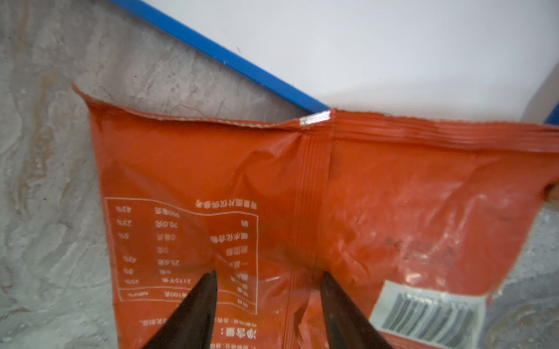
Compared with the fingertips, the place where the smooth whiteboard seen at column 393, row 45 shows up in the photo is higher.
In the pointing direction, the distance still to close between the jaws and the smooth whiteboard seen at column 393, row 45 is 0.9 inches.
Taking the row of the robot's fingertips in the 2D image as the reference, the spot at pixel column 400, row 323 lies below it.
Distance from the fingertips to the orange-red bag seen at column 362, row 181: 2.5 inches.
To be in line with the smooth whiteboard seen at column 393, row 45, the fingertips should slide 1.8 inches to the right.
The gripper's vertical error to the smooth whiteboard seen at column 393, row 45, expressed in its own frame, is 3.7 inches up.
